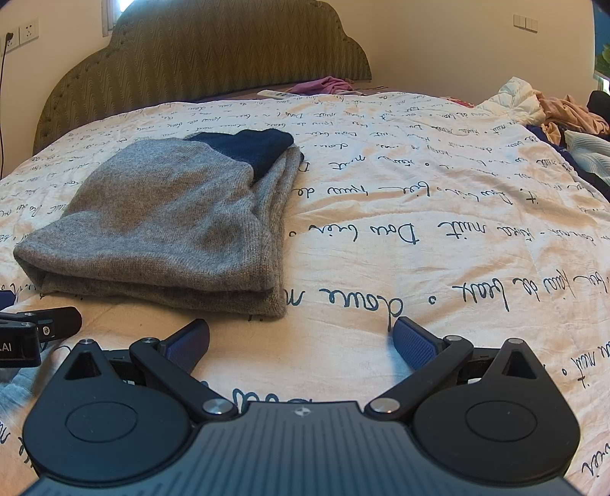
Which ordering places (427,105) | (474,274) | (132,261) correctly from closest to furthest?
(132,261) < (474,274) < (427,105)

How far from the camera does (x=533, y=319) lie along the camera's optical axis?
0.127m

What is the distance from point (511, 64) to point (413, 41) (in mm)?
720

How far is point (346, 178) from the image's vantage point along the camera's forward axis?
0.273m

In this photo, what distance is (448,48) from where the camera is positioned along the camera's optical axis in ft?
4.411

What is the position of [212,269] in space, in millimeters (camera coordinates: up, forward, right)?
(-7, 136, -44)

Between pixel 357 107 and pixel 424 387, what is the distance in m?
0.589

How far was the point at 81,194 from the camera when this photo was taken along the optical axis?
191 millimetres

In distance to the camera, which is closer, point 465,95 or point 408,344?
point 408,344

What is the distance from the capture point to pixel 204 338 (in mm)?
128

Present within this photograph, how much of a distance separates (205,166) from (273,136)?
0.327ft

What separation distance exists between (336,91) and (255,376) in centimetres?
98.8

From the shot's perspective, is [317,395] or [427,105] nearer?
[317,395]

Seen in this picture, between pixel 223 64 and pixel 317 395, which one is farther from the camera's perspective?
pixel 223 64

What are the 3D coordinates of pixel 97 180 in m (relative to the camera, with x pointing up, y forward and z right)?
(0.067, 0.198, -0.182)

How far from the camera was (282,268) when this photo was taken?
0.170 metres

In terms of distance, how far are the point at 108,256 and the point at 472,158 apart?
1.454 feet

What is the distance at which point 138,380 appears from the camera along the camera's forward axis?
75 mm

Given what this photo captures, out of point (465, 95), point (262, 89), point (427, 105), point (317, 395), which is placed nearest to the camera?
point (317, 395)

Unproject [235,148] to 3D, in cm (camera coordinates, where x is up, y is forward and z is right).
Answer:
(10.5, 26.0, -6.5)

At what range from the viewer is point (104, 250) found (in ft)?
0.490

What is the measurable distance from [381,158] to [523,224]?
17.2cm

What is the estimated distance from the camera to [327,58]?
1451 mm
